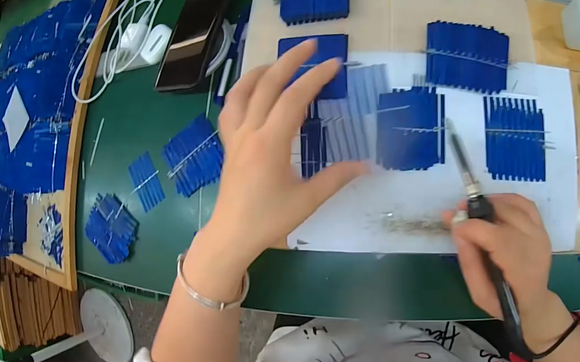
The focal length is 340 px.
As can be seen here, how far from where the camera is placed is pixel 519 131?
0.894 ft

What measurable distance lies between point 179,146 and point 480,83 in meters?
0.346

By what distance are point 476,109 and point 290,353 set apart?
0.322 m

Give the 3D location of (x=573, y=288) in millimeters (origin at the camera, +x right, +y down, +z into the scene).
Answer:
(284, 115, 247)

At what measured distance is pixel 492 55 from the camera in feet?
0.908

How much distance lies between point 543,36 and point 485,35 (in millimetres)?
79

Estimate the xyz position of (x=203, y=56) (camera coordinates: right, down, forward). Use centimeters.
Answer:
(-10.7, -14.1, 37.0)

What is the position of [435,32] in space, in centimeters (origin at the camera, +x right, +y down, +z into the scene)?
(13.9, -15.1, 29.4)

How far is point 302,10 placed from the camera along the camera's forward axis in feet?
1.066

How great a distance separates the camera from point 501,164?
27.6cm

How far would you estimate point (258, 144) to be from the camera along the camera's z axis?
0.225 m

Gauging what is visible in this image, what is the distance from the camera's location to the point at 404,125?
303 mm

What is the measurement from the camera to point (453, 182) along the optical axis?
286 mm

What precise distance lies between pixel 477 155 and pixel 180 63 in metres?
0.414

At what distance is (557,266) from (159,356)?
0.407 metres

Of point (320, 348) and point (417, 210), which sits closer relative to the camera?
point (417, 210)

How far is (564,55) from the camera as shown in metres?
0.265

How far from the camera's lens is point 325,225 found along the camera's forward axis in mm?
324

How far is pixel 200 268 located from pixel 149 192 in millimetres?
205
